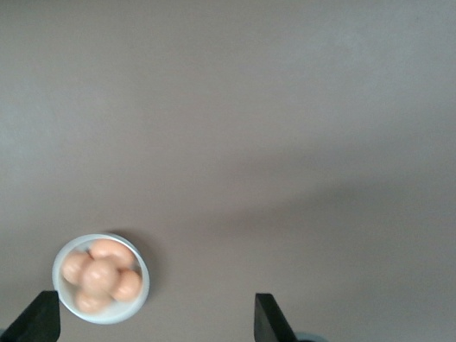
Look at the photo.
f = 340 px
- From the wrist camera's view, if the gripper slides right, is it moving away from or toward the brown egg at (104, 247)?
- away from
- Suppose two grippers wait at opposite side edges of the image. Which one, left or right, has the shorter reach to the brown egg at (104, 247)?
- left
